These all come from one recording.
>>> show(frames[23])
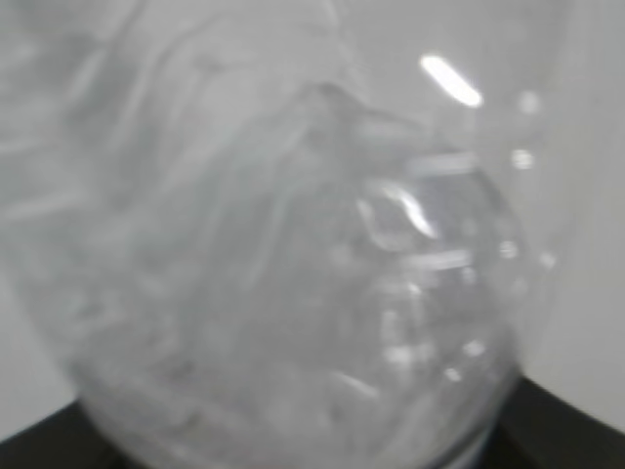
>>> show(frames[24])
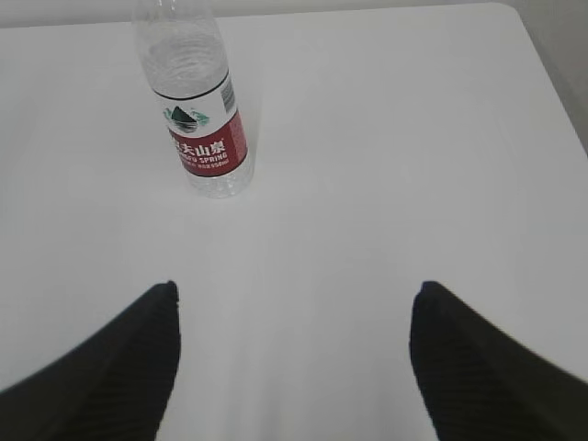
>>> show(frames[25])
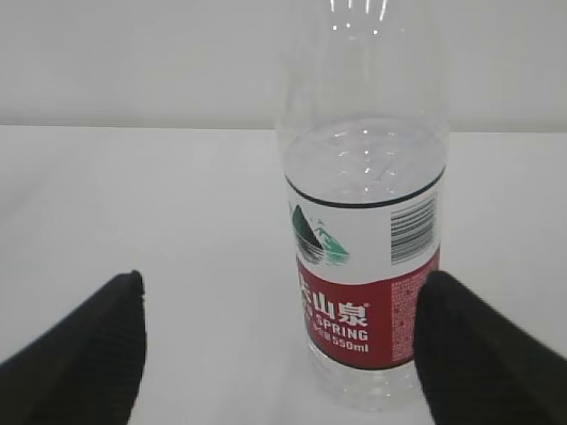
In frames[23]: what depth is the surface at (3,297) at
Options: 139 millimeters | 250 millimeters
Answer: 250 millimeters
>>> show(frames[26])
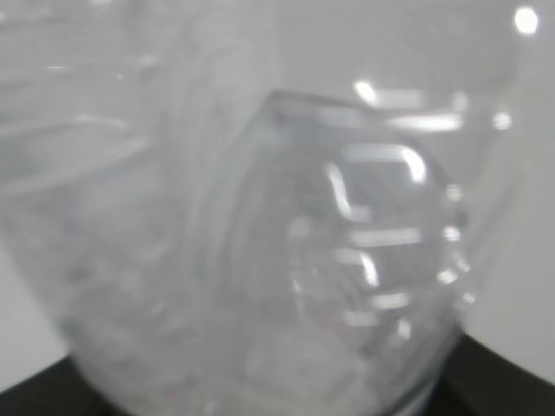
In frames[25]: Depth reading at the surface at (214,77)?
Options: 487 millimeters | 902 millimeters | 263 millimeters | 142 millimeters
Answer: 487 millimeters
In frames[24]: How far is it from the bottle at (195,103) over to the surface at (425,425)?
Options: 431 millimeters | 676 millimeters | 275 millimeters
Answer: 275 millimeters
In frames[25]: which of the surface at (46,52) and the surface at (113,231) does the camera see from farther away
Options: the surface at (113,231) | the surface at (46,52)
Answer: the surface at (46,52)
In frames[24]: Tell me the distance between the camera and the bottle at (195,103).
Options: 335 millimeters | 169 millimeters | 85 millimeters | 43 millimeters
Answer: 335 millimeters
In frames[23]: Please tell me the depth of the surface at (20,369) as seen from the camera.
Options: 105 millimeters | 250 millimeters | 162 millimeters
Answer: 250 millimeters
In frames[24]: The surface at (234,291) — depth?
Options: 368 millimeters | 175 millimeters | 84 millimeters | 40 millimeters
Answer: 368 millimeters
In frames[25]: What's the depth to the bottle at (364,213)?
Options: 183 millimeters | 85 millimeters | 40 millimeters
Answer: 183 millimeters
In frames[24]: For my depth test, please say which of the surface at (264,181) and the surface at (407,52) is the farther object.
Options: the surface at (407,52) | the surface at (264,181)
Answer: the surface at (407,52)
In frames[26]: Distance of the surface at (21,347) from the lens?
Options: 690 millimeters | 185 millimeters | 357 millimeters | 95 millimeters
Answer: 357 millimeters
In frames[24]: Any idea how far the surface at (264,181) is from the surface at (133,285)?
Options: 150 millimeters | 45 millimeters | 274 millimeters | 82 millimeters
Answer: 150 millimeters
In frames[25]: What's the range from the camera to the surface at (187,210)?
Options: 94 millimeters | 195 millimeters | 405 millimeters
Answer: 405 millimeters
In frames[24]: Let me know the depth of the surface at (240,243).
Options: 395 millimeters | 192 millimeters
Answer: 395 millimeters
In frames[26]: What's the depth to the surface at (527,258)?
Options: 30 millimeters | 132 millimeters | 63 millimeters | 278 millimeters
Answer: 278 millimeters
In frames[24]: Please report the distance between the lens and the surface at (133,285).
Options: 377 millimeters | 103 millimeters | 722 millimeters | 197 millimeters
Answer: 377 millimeters
